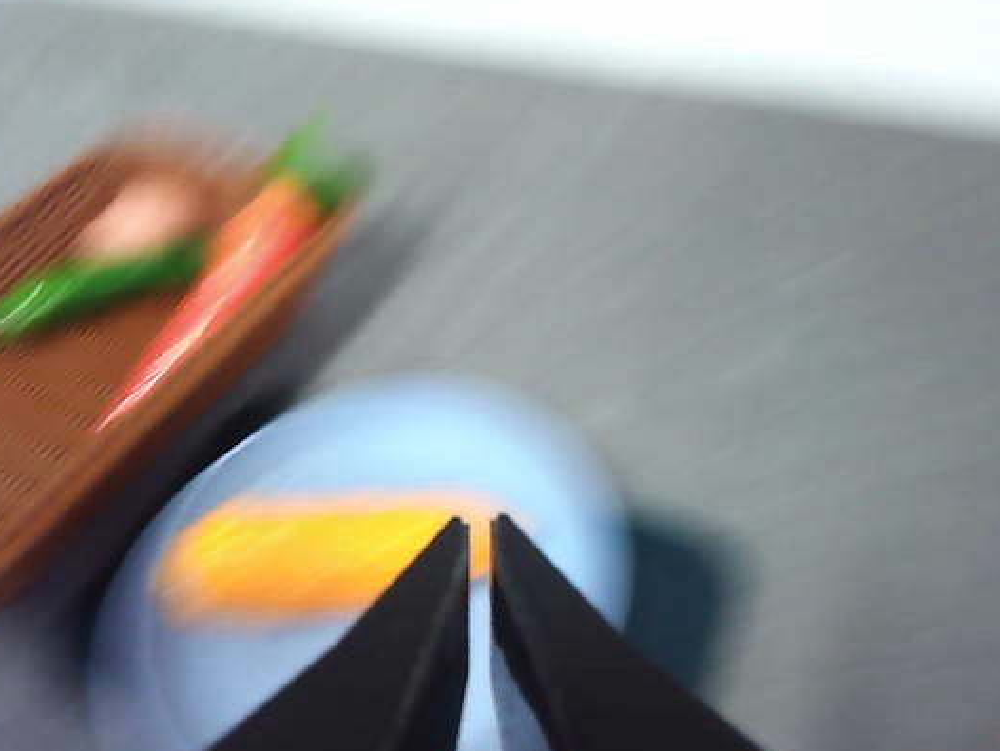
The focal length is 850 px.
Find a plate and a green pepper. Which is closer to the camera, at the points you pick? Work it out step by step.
Plate: at (170, 689), depth: about 35.3 cm
Green pepper: at (61, 291), depth: about 47.8 cm
Compare the depths: 35.3 < 47.8
Closer to the camera: plate
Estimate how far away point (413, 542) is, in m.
0.361
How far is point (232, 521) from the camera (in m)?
0.368
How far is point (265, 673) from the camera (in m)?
0.359
